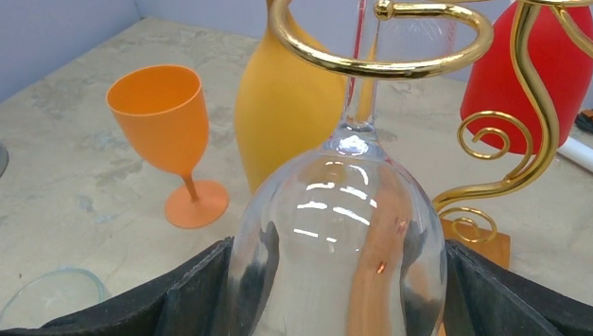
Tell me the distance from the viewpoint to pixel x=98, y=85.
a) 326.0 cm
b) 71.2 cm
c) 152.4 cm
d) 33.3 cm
b

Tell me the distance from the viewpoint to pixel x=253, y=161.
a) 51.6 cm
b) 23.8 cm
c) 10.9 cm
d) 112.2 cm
b

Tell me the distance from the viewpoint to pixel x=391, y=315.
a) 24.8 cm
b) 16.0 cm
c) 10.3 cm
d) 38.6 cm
c

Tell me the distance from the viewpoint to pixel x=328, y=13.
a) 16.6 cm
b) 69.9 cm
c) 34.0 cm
b

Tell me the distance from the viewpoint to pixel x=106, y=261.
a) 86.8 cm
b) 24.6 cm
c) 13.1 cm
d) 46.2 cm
d

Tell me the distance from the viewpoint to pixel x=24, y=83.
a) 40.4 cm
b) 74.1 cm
b

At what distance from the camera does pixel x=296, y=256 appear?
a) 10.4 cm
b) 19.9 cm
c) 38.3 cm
a

